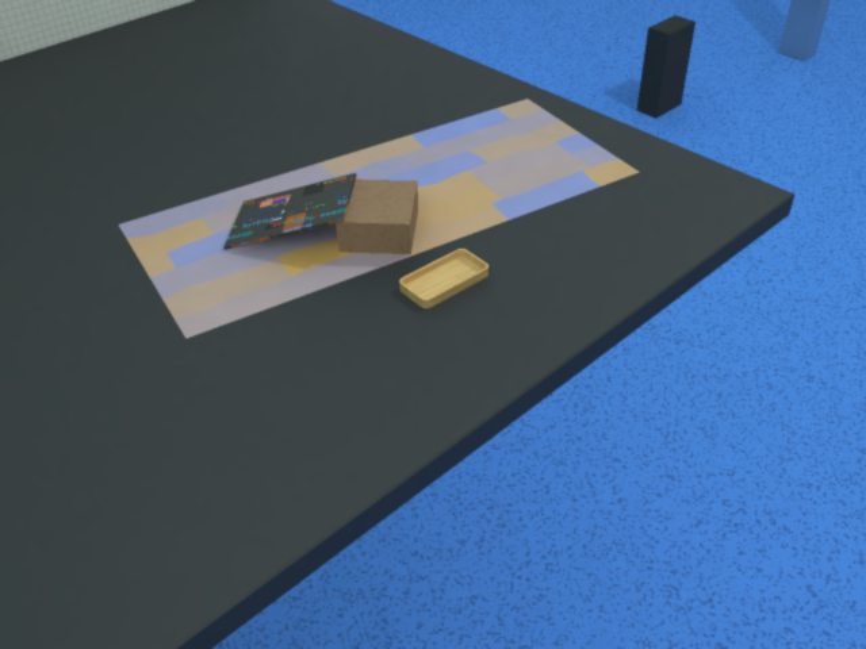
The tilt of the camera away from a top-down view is 49°.
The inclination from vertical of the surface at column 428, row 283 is 89°.
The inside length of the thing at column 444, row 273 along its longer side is 78 mm.
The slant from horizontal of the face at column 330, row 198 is 17°.
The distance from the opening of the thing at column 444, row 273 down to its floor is 8 mm.
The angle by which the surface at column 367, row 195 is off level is 0°.
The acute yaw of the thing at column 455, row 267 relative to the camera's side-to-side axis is 40°.
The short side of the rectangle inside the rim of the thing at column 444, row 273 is 38 mm.
